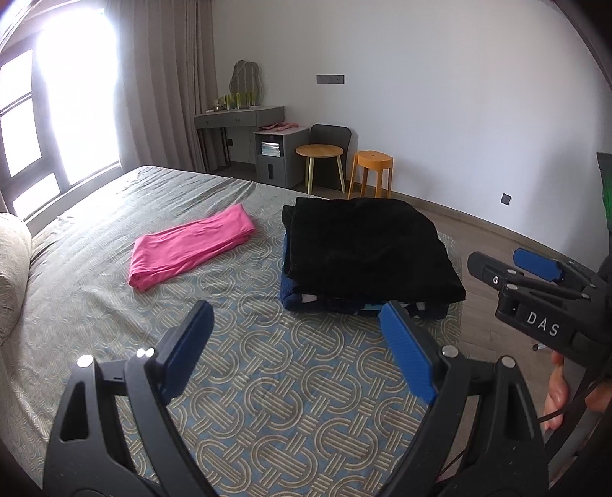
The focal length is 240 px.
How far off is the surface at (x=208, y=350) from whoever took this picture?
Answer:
0.34 metres
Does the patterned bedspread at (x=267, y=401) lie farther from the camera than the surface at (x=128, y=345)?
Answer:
no
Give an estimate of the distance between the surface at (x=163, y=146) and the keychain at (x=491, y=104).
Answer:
I can't answer that: there isn't a keychain in the photo.
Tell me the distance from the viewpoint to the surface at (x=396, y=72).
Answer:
1.34 metres
